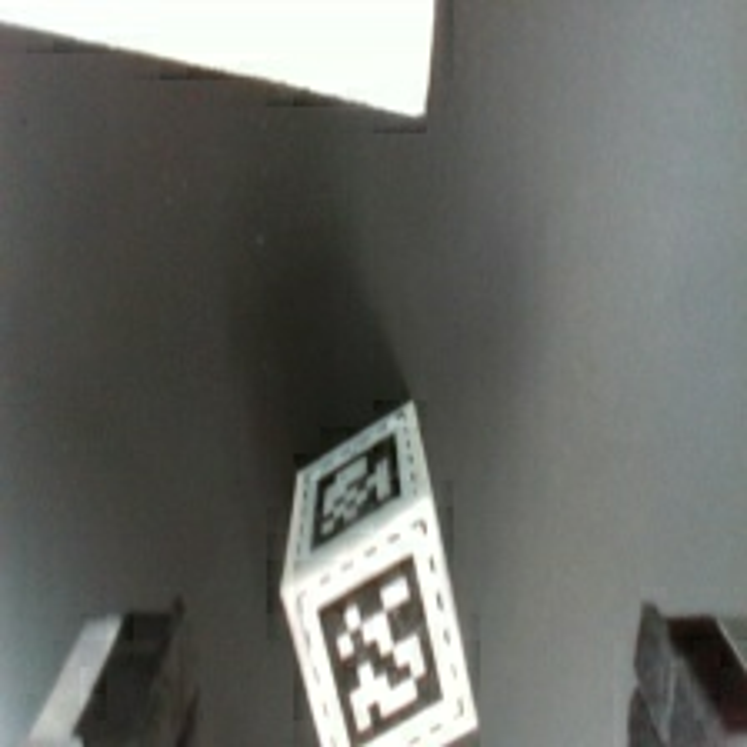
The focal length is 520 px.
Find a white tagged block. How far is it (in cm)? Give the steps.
Position in the image: (368, 588)
Endpoints: (284, 603), (444, 571)
Apparent span = √((444 - 284)² + (603 - 571)²) = 163 px
Real span ≈ 3.1 cm
Distance = focal length × real span / apparent span = 520 × 3.1 / 163 = 9.9 cm
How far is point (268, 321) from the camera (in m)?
0.123
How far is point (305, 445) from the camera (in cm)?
12.8
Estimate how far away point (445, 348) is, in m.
0.125
